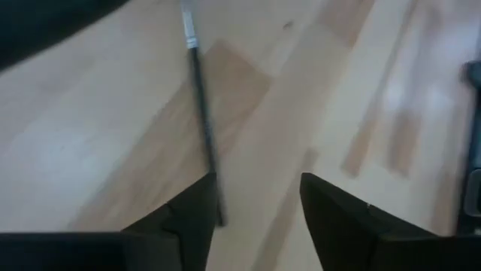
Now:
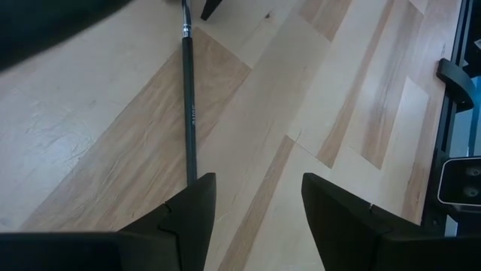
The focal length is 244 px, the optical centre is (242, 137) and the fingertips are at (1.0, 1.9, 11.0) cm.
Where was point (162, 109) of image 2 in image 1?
[186, 125]
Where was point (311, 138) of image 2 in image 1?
[335, 148]
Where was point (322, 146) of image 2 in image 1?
[346, 156]
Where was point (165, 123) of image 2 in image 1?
[190, 137]
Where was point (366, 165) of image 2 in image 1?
[392, 174]
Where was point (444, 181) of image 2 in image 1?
[470, 192]
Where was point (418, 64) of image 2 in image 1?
[444, 67]
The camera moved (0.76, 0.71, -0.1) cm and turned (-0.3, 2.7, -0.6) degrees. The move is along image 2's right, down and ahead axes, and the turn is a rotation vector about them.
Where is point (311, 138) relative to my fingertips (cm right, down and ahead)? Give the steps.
Same point in image 1: (335, 148)
Lens distortion: small
Without the rotation = (335, 148) rotated by (0.3, -2.7, 0.6) degrees = (322, 147)
Disparity in x = 322 - 311 = 11 px
Pixels from centre = 322 - 242 = 80 px
Depth = (focal length × move right - pixels from centre × move ahead) / disparity = (244 × 0.76 - 80 × (-0.1)) / 11 = (185.44 - (-8)) / 11 = 193.44 / 11 = 17.6 cm
Right of the camera = (x - centre x) × depth / focal length = (311 - 242) × 17.6 / 244 = 5.0 cm
Down from the camera = (y - centre y) × depth / focal length = (138 - 137) × 17.6 / 244 = 0.1 cm
Offset = (right, down, depth) - fingertips = (5.0, 0.1, 17.6) - (1.0, 1.9, 11.0) = (4.0, -1.8, 6.6) cm
Would the fingertips close on that exact spot? no
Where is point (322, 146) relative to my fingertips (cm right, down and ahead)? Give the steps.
Same point in image 1: (346, 156)
Lens distortion: small, but the shift is too small to rely on once the turn is undone
Depth ≈ 17.9 cm
Right of the camera = (x - centre x) × depth / focal length = (322 - 242) × 17.9 / 244 = 5.9 cm
Down from the camera = (y - centre y) × depth / focal length = (146 - 137) × 17.9 / 244 = 0.7 cm
Offset = (right, down, depth) - fingertips = (5.9, 0.7, 17.9) - (1.0, 1.9, 11.0) = (4.9, -1.2, 6.9) cm
Would the fingertips close on that exact spot? no
